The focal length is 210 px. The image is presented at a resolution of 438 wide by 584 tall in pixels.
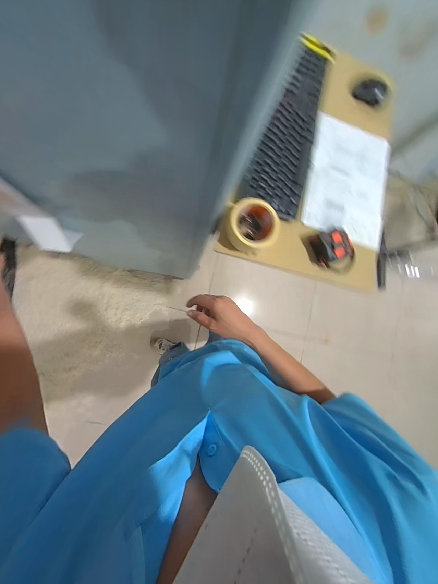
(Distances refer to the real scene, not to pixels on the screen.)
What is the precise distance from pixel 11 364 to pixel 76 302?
113.0cm

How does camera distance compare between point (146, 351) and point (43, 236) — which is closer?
point (43, 236)

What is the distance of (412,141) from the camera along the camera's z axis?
4.593 ft

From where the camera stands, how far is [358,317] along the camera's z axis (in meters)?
1.649

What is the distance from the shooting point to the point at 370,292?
167.7 cm

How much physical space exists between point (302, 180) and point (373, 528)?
1.796ft

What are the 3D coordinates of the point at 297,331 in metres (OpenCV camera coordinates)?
(0.591, 0.298, 1.601)

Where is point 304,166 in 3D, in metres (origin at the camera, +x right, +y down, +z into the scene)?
(0.195, -0.287, 0.488)

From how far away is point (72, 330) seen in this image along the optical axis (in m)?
1.309

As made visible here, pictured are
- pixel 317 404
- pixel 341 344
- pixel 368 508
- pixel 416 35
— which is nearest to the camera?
pixel 368 508

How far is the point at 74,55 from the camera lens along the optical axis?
415 mm

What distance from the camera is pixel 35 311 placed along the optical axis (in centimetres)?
128.8

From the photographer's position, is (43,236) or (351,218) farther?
(43,236)

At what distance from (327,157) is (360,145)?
0.311 ft

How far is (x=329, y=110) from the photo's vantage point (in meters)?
0.588

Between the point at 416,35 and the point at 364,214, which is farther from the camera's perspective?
the point at 416,35

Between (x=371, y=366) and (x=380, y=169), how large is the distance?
1.852m

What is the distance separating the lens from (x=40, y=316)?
1.290 metres

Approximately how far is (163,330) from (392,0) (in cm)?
197.9

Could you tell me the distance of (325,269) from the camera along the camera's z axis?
1.566 feet

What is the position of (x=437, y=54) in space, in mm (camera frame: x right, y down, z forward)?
(1053, -1148, 1028)

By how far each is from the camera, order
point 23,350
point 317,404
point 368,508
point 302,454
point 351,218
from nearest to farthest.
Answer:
1. point 368,508
2. point 302,454
3. point 317,404
4. point 23,350
5. point 351,218

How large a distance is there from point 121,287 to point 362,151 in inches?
52.86
